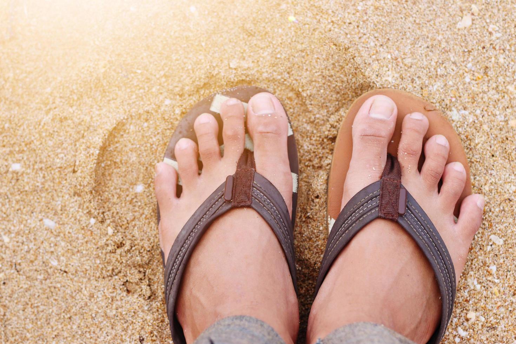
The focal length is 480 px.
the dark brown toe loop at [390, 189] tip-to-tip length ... 4.6 centimetres
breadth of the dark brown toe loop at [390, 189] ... 1.9 centimetres
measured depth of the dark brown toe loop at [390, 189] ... 34.8 centimetres
